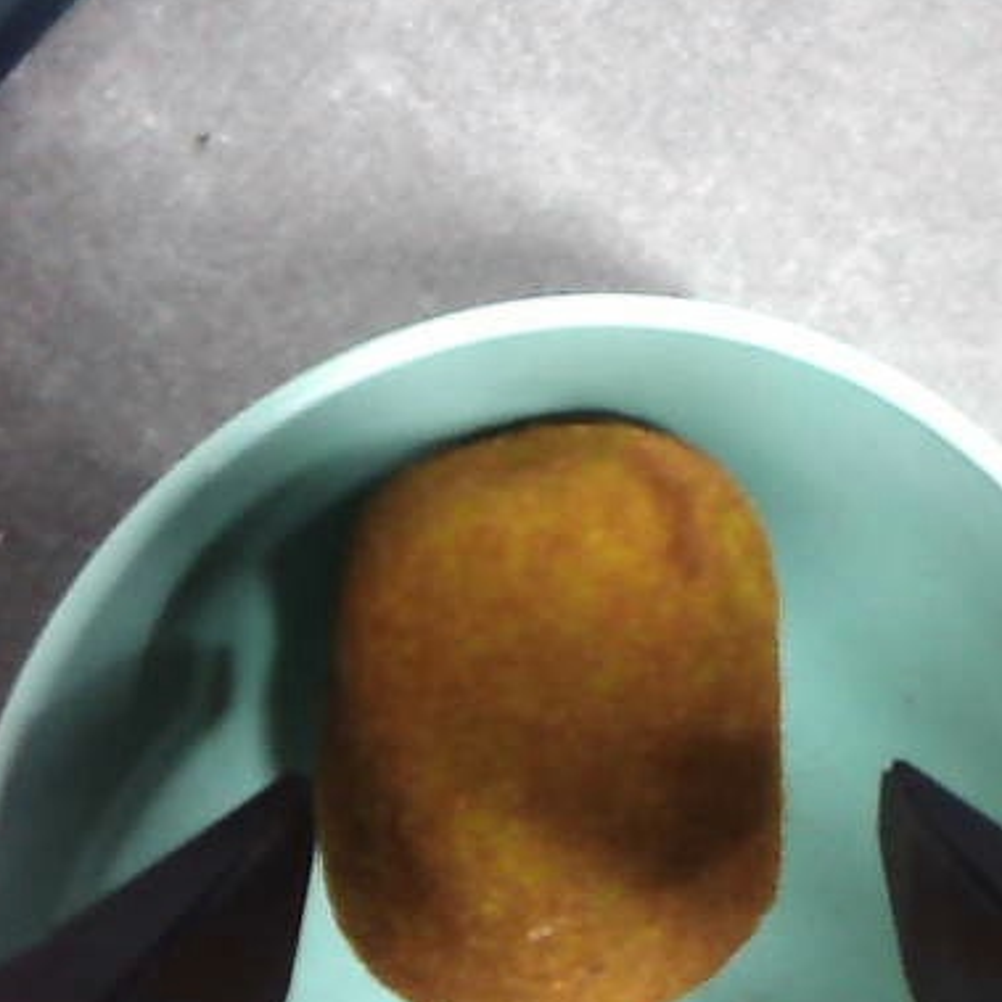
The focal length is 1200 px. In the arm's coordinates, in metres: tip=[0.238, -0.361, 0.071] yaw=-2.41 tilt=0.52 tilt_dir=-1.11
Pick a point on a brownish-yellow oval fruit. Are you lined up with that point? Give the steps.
Brownish-yellow oval fruit: at (548, 765)
Spot straight below the gripper: (611, 802)
Error right in the picture ≈ -0.007 m
Error up in the picture ≈ 0.004 m
Picture right, in the arm's axes = (cos(yaw), sin(yaw)) = (cos(-2.41), sin(-2.41)) = (-0.744, -0.668)
Picture up, in the arm's axes = (-sin(yaw), cos(yaw)) = (0.668, -0.744)
Move = error right × picture right + error up × picture up = -0.007 × (-0.744, -0.668) + 0.004 × (0.668, -0.744) = (0.008, 0.002) m
Goal = tip + move = (0.238, -0.361) + (0.008, 0.002) = (0.246, -0.359) m
Length of the move = √(0.008² + 0.002²) = 0.008 m
Lined up (within 0.02 m)? 0.008 < 0.02, so yes
